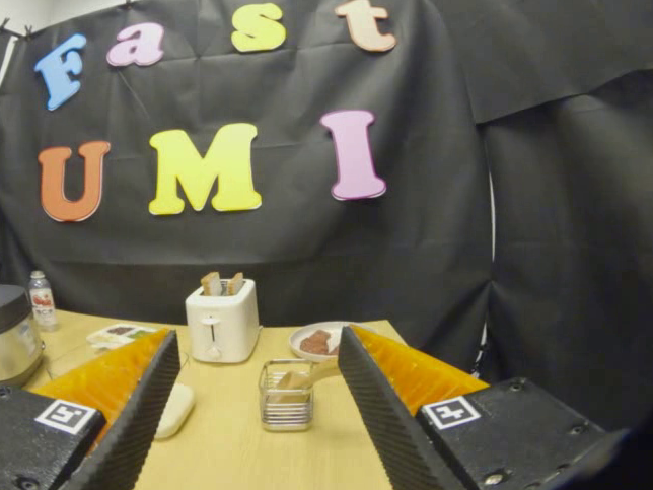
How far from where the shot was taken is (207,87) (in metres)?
0.897

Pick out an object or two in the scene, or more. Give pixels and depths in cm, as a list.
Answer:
- chopstick holder [286, 394]: 40.2 cm
- small bottle [41, 300]: 60.8 cm

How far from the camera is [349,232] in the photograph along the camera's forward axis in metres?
0.975

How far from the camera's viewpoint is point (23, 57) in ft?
2.357

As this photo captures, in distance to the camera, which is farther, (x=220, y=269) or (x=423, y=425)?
(x=220, y=269)

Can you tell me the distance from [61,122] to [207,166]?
2.081 feet

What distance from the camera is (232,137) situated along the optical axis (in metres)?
0.923

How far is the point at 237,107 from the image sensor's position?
3.023ft

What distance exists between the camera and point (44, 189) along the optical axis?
31.72 inches

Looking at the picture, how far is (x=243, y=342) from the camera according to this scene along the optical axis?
615 millimetres

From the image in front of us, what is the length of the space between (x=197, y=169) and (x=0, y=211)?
869 millimetres

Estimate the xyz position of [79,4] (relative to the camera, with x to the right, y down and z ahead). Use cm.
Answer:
(-108.5, -127.8, 78.3)

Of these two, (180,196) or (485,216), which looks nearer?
(180,196)

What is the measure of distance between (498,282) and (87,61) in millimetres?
1763

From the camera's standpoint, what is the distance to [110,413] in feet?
0.235

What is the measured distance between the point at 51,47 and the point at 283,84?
3.540 feet

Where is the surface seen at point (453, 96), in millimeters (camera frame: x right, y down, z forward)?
(476, -550, 976)
